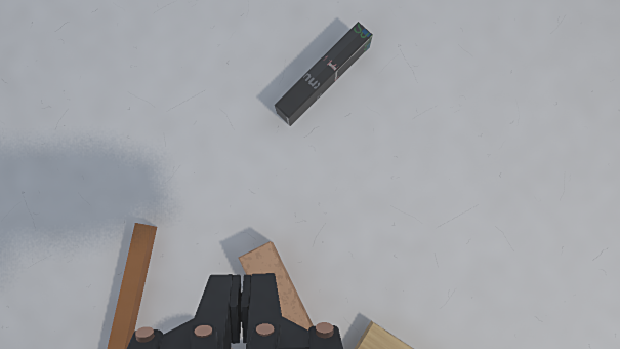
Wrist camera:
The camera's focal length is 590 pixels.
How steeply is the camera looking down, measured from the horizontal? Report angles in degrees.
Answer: 82
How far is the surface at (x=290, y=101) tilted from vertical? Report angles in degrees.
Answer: 90
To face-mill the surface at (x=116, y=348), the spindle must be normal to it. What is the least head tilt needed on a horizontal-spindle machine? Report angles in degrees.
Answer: 90
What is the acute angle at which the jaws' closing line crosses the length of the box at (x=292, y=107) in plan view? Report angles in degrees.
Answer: 43
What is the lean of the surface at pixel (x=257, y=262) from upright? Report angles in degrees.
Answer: 90
